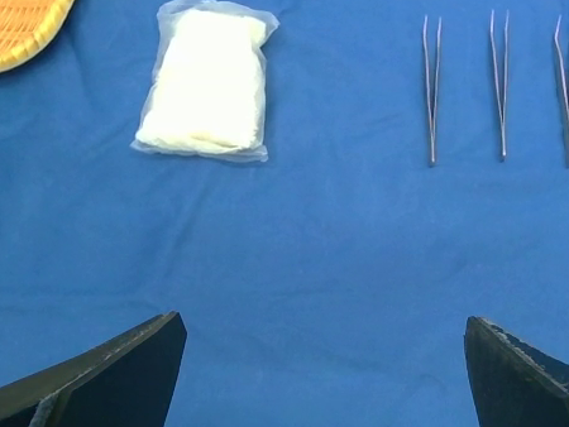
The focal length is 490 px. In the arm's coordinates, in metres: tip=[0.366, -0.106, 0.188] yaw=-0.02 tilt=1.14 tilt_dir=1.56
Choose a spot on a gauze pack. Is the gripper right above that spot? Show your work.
Gauze pack: pixel (205, 105)
Spot straight below the gripper: (335, 365)
Error right in the picture ~ -0.088 m
Error up in the picture ~ 0.168 m
Picture right, in the arm's axes = (cos(yaw), sin(yaw)) = (cos(-0.02), sin(-0.02)) = (1.000, -0.020)
Picture up, in the arm's axes = (-sin(yaw), cos(yaw)) = (0.020, 1.000)
Move = error right * picture right + error up * picture up = -0.088 * (1.000, -0.020) + 0.168 * (0.020, 1.000) = (-0.085, 0.170) m
Target = tip + move = (0.366, -0.106) + (-0.085, 0.170) = (0.281, 0.064) m
Length of the move = sqrt((-0.085)**2 + 0.170**2) = 0.190 m
Lined up (within 0.02 m)? 0.190 >= 0.02, so no
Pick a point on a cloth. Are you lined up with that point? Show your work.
Cloth: pixel (325, 269)
Spot straight below the gripper: (335, 365)
Error right in the picture ~ -0.007 m
Error up in the picture ~ 0.062 m
Picture right, in the arm's axes = (cos(yaw), sin(yaw)) = (cos(-0.02), sin(-0.02)) = (1.000, -0.020)
Picture up, in the arm's axes = (-sin(yaw), cos(yaw)) = (0.020, 1.000)
Move = error right * picture right + error up * picture up = -0.007 * (1.000, -0.020) + 0.062 * (0.020, 1.000) = (-0.006, 0.062) m
Target = tip + move = (0.366, -0.106) + (-0.006, 0.062) = (0.360, -0.044) m
Length of the move = sqrt((-0.006)**2 + 0.062**2) = 0.062 m
Lined up (within 0.02 m)? 0.062 >= 0.02, so no
